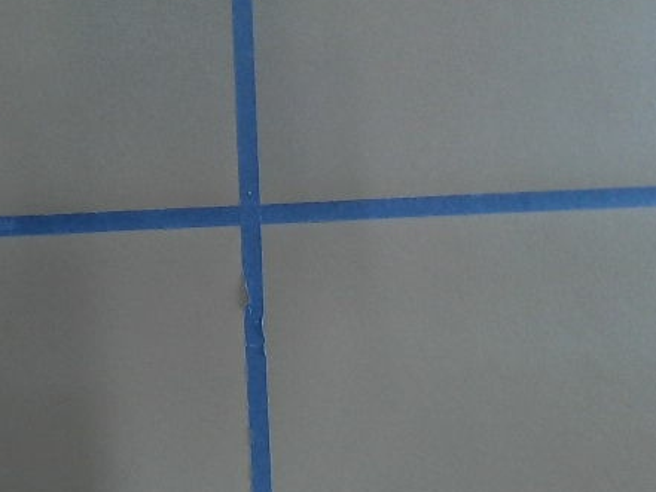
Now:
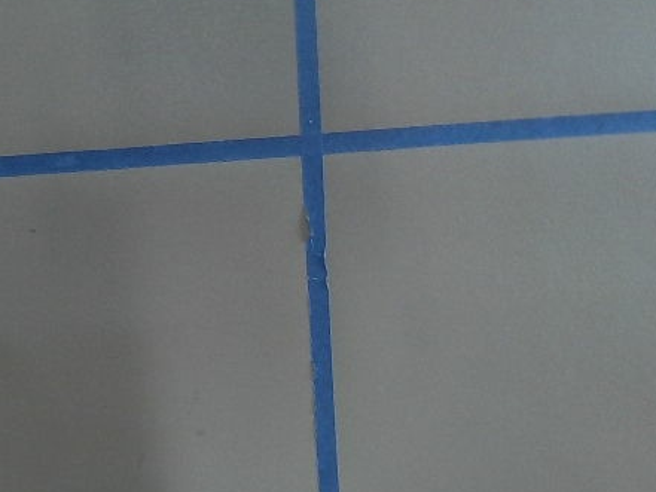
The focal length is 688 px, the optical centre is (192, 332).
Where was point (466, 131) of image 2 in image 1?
[399, 206]
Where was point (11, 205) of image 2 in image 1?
out of view
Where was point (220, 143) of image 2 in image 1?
[161, 211]
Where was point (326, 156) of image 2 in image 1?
[264, 227]
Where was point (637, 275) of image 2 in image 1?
[561, 347]
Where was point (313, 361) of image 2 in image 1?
[250, 427]
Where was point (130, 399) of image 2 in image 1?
[67, 463]
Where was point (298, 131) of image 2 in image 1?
[237, 202]
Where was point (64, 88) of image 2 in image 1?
[6, 153]
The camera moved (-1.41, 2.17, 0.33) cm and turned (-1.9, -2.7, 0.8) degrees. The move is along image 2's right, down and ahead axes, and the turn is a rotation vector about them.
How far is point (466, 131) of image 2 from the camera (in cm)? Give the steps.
In image 1: (399, 206)
Lens distortion: small
Corrected for the turn = (399, 206) rotated by (1.9, 2.7, -0.8) degrees = (434, 177)
Parallax in y = 177 − 131 = 46 px
Pixels from centre = 177 − 332 = -155 px
Depth = (focal length × move down − pixels from centre × move ahead) ÷ parallax = (688 × 2.17 − (-155) × 0.33) ÷ 46 = (1492.96 − (-51.15)) ÷ 46 = 1544.11 ÷ 46 = 33.6 cm
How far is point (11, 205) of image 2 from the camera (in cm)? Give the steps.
In image 1: out of view, so can't triangulate
Depth by eye ≈ 34.4 cm
